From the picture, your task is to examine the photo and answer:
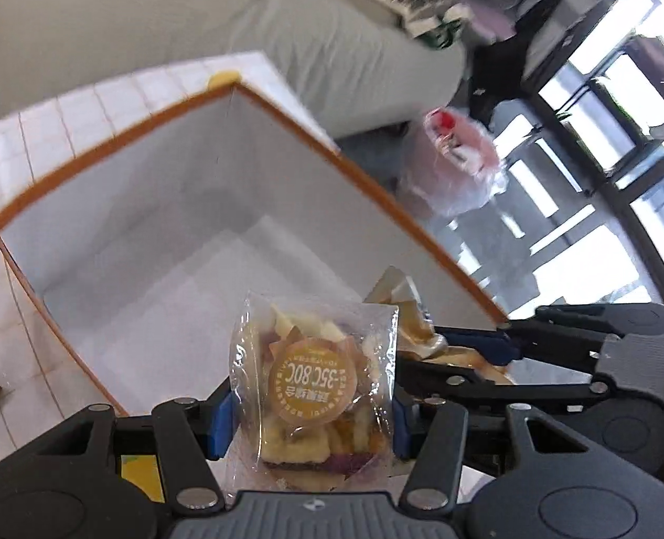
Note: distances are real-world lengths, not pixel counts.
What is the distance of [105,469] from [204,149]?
11.72 inches

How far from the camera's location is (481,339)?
18.4 cm

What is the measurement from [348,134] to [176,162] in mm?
623

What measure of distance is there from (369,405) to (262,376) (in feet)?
0.123

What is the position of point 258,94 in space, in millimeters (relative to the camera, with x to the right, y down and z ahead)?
(-56, -140, 286)

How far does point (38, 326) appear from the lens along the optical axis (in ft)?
0.799

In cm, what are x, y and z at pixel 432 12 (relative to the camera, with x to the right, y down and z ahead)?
(23.7, -59.7, 74.4)

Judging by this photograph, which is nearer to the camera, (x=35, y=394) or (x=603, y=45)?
(x=35, y=394)

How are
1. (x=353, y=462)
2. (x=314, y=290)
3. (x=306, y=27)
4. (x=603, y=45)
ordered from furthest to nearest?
(x=603, y=45) > (x=306, y=27) > (x=314, y=290) > (x=353, y=462)

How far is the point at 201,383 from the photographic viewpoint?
0.277 meters

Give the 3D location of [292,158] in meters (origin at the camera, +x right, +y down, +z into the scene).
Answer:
(-0.032, -0.090, 0.310)

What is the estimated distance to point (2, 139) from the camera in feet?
0.970

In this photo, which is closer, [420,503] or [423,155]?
[420,503]

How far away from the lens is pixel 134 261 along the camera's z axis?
297 millimetres

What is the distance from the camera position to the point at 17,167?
0.291m

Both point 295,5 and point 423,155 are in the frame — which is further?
point 423,155

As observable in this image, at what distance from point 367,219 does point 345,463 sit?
8.51 inches

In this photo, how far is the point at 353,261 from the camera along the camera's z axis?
1.149 ft

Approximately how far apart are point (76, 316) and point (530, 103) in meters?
2.200

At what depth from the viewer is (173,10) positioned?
475mm

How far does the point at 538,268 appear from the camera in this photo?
1.720 meters

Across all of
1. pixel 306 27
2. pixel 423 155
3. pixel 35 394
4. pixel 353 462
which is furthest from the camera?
pixel 423 155

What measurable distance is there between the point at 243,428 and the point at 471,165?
0.876 metres
